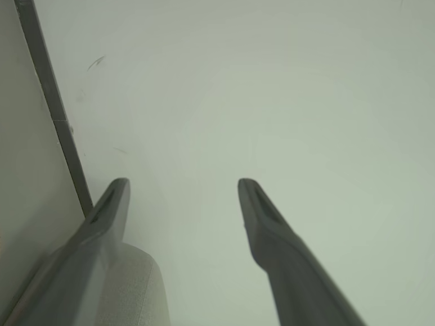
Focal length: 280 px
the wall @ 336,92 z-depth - 72 cm
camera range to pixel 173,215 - 97 cm
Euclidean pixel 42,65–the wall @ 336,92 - 78 cm
